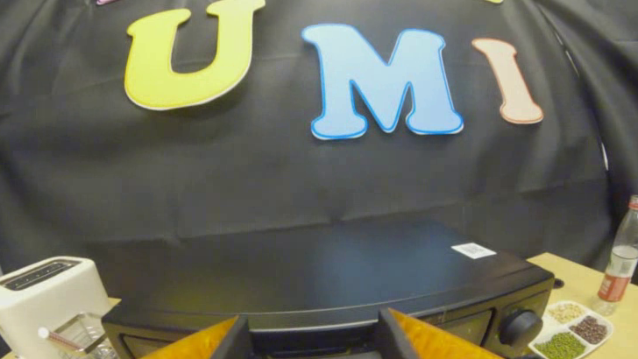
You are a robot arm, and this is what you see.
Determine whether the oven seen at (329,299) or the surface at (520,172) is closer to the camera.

The oven seen at (329,299).

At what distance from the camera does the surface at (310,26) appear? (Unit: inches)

Approximately 22.5 in.

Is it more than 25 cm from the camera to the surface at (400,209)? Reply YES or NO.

YES.

